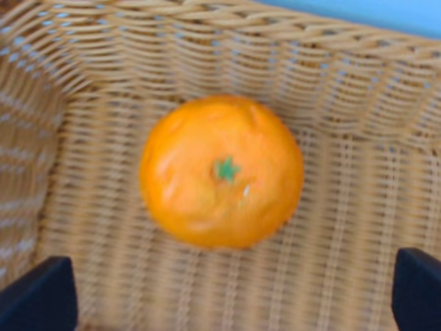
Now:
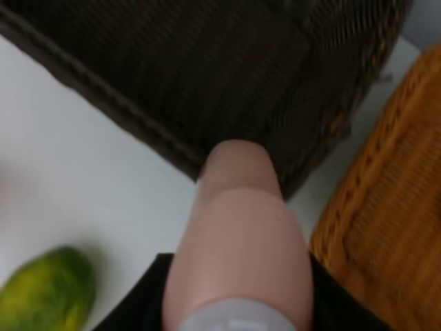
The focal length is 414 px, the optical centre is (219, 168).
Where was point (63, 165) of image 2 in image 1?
out of view
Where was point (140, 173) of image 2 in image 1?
out of view
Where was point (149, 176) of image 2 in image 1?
out of view
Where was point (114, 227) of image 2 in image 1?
out of view
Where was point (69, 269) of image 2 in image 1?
out of view
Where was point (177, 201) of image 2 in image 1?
out of view
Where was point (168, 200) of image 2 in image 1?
out of view
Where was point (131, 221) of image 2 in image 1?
out of view
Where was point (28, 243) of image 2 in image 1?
out of view
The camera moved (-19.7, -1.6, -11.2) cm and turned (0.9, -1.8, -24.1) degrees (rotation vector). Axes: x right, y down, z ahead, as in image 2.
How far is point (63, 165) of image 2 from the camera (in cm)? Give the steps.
Same point in image 1: out of view, so can't triangulate
Estimated depth ≈ 32.6 cm
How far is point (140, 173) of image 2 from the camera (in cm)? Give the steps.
Same point in image 1: out of view, so can't triangulate
Estimated depth ≈ 32.9 cm
